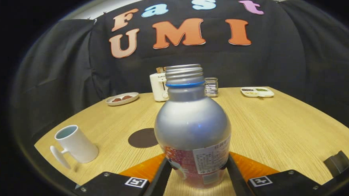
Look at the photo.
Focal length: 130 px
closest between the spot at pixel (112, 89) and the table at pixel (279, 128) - The table at pixel (279, 128).
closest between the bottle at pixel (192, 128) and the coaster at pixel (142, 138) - The bottle.
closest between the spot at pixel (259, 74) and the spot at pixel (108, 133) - The spot at pixel (108, 133).
